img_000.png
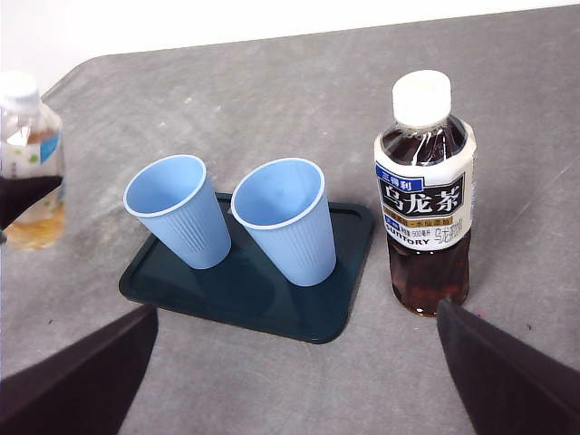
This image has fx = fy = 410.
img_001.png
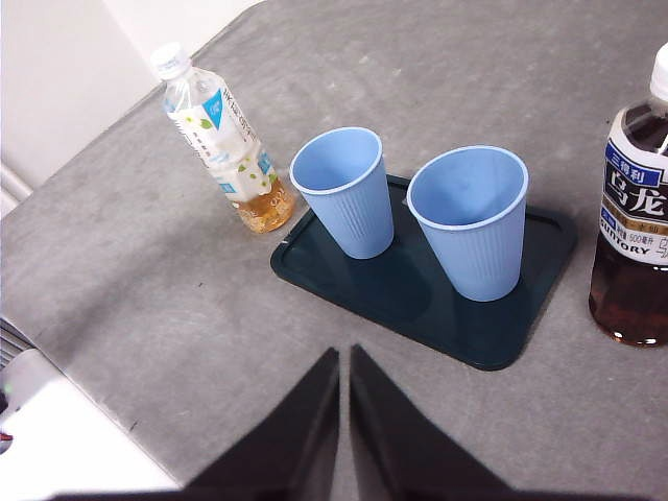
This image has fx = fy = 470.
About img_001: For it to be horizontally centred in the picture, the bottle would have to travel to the right.
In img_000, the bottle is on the right.
